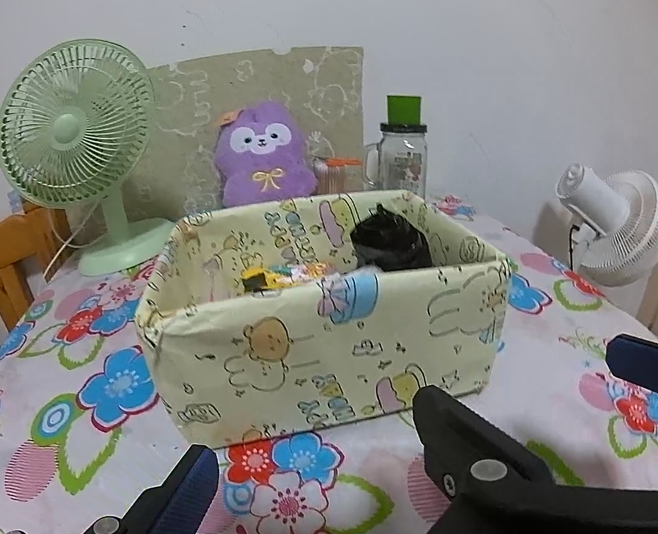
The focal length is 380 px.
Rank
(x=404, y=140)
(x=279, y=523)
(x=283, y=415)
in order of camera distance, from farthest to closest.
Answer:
(x=404, y=140) → (x=283, y=415) → (x=279, y=523)

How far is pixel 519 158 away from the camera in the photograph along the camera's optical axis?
74.5cm

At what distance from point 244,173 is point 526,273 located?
39.8 cm

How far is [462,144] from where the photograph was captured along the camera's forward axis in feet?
2.325

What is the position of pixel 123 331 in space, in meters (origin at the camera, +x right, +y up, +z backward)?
(-0.203, -0.053, -0.328)

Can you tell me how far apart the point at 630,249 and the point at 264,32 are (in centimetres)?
78.6

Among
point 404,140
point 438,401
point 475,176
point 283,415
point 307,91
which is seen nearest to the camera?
point 438,401

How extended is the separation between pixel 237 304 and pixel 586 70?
38.77 inches

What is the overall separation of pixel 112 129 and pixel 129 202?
264mm

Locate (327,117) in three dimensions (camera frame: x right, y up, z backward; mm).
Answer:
(-5, 270, -638)

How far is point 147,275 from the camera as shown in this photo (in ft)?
1.453

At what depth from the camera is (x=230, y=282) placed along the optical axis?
1.013ft

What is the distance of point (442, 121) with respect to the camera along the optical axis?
2.233 feet

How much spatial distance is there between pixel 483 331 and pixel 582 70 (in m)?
0.883

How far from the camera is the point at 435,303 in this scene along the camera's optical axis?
18.2 centimetres

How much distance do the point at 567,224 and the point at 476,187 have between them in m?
0.328

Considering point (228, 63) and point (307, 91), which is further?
point (307, 91)

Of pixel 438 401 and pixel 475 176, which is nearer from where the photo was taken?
pixel 438 401

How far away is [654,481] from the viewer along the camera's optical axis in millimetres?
139

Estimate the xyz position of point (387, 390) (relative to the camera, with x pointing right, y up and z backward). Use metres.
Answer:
(0.033, -0.069, -0.202)

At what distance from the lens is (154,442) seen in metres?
0.206

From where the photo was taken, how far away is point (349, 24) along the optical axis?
57.0 centimetres

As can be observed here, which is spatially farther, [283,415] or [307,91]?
[307,91]
